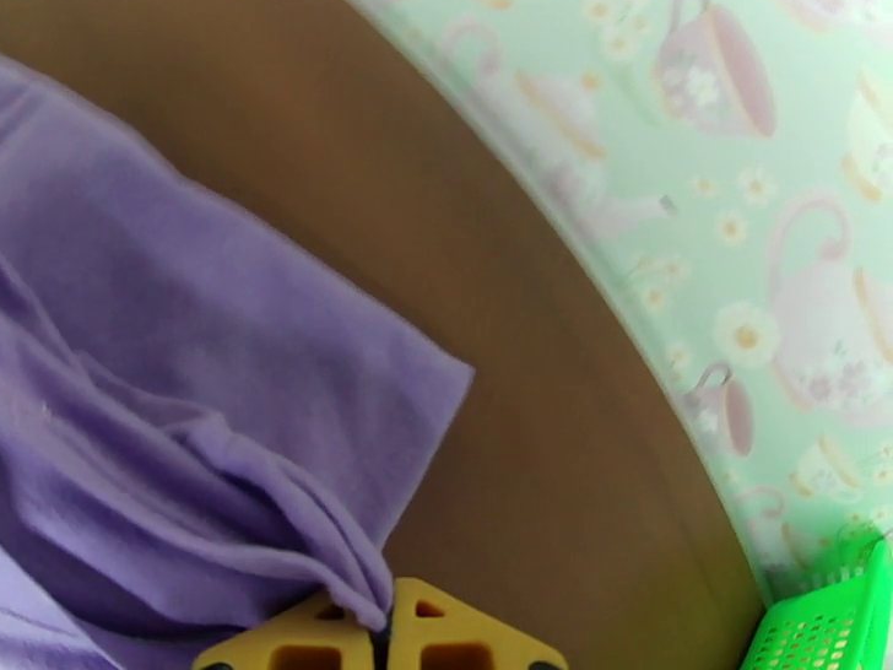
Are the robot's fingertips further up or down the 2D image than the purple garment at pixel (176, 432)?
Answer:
Down
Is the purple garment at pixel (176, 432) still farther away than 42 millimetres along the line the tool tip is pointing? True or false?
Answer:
False
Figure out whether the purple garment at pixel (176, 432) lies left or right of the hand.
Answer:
Left
